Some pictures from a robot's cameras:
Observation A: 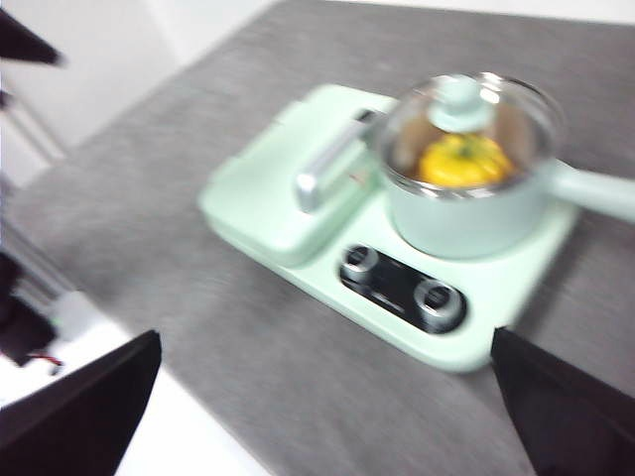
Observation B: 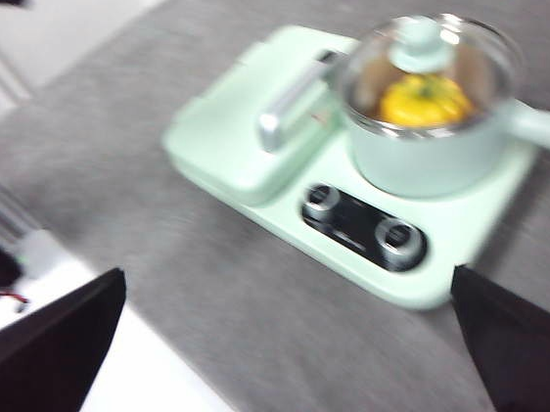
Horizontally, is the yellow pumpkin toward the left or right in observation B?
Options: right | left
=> right
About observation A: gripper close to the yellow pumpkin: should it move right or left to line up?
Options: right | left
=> right
